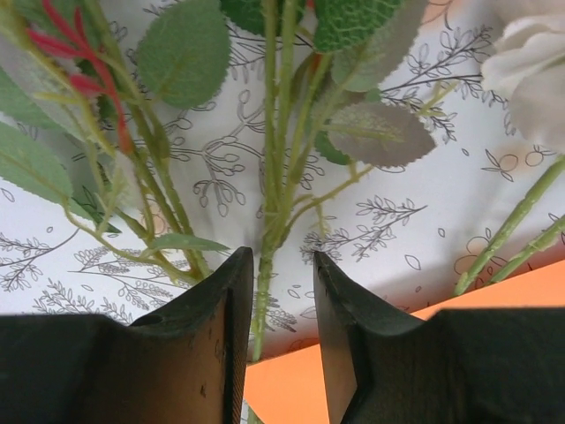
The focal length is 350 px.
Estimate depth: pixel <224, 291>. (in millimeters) About 96 millimeters.
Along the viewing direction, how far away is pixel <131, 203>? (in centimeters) 14 centimeters, roughly.
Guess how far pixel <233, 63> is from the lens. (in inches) Around 5 inches.
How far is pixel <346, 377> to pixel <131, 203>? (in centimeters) I get 11 centimeters.
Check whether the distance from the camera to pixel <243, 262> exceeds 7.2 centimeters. yes
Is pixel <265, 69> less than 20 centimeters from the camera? yes
